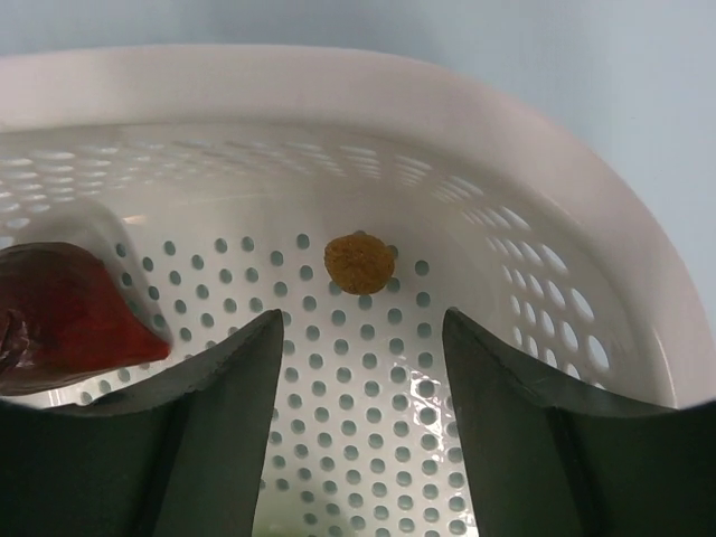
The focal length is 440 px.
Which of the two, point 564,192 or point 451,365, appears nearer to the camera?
point 564,192

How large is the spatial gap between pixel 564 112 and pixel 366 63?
9.7 cm

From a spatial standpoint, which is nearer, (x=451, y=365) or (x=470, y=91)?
(x=470, y=91)

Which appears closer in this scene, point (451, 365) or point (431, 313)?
point (451, 365)

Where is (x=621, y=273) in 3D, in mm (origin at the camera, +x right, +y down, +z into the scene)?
(42, 0, 70)

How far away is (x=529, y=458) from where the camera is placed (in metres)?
0.073

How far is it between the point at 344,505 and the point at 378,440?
39 mm

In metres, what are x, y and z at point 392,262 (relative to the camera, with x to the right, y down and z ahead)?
(0.009, -0.003, 0.143)

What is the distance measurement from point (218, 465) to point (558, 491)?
0.200 ft

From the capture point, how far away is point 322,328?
0.546 feet

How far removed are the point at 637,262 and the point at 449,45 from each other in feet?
0.322

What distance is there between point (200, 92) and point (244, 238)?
9.2cm

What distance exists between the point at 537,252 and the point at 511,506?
0.174 ft

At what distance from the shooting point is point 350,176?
0.138 m

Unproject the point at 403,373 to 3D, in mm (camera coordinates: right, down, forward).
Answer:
(15, 39, 168)

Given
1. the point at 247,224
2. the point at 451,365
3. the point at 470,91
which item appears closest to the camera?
the point at 470,91

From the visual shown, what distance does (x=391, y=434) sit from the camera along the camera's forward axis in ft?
0.579

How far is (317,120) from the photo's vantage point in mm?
71

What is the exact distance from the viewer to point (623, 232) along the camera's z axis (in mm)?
68

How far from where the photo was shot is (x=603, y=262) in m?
0.072

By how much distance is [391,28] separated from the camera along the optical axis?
0.450 feet

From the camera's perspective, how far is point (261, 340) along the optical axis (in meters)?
0.115

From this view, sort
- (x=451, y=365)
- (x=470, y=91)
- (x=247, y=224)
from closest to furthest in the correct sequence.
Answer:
(x=470, y=91), (x=451, y=365), (x=247, y=224)
